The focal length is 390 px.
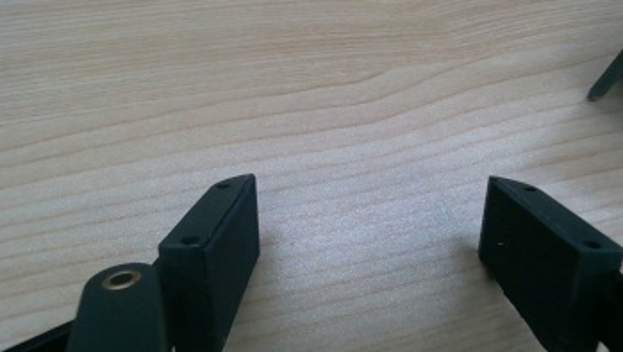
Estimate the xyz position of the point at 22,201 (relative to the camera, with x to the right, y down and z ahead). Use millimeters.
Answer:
(-87, 8, 121)

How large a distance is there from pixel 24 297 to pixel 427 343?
107 mm

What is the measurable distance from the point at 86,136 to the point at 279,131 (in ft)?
0.21

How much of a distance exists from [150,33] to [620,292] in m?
0.17

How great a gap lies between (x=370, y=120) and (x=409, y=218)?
37mm

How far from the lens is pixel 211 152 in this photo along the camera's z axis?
5.00 inches

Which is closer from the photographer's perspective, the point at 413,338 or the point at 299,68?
the point at 413,338

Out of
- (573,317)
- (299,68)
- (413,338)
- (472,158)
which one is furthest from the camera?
(299,68)

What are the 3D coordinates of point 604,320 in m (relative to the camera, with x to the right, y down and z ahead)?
(0.050, 0.024, 0.062)

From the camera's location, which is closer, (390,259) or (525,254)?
(525,254)

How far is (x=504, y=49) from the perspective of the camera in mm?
145

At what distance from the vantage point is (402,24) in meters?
0.15

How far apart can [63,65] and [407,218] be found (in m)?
0.14

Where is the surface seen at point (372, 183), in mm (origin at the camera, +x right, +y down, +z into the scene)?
(19, 2, 119)

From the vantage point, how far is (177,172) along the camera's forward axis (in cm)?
12.4

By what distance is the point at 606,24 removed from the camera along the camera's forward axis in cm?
15.0

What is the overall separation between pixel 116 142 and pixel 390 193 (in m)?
0.09

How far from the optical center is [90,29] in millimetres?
159

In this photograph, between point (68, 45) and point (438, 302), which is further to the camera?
point (68, 45)

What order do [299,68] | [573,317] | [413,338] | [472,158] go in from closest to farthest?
[573,317]
[413,338]
[472,158]
[299,68]

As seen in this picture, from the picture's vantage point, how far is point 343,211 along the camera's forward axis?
11.5 centimetres

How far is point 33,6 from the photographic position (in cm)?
16.7

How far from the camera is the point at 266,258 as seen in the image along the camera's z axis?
0.11m
